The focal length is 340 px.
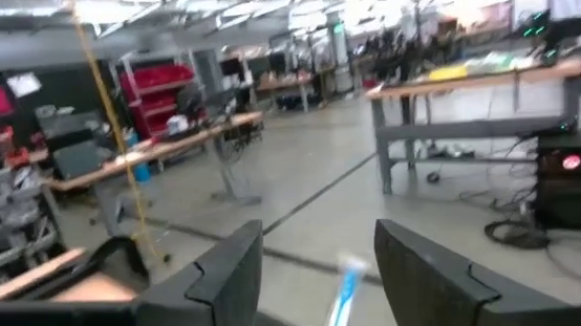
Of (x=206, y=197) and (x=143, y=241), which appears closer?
(x=143, y=241)

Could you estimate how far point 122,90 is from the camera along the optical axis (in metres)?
4.662

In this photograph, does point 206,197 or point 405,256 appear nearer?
point 405,256

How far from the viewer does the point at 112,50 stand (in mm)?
4919

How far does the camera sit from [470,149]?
2.436 meters

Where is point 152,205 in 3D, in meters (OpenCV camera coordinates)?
(-1.479, 0.462, 3.580)

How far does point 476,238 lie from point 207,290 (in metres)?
2.172

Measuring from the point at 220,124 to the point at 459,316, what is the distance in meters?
2.881

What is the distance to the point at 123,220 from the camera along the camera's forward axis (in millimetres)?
3299

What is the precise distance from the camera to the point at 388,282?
9.4 cm

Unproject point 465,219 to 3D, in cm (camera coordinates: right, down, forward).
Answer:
(109.6, 35.7, 212.6)

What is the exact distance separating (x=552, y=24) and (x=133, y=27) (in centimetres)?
503.8

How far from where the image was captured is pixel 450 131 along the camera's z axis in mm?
2289

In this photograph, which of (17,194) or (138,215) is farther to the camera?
(138,215)

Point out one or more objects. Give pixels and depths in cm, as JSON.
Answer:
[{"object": "blue toothbrush", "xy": [340, 300], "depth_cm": 27.4}]

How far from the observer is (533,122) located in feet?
6.375

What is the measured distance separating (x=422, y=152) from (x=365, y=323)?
164.8 centimetres

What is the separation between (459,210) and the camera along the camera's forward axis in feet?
7.384
